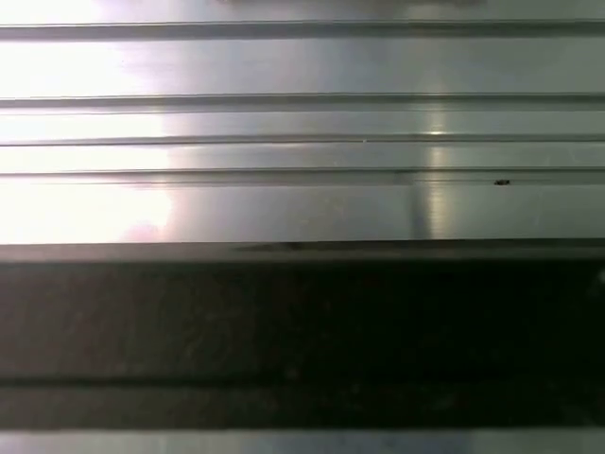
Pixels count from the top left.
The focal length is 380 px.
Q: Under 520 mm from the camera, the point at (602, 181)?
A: yes
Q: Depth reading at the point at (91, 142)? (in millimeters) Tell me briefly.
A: Somewhere near 207 mm.
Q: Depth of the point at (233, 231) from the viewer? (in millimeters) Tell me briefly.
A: 214 mm from the camera.
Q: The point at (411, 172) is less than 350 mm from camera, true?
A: yes
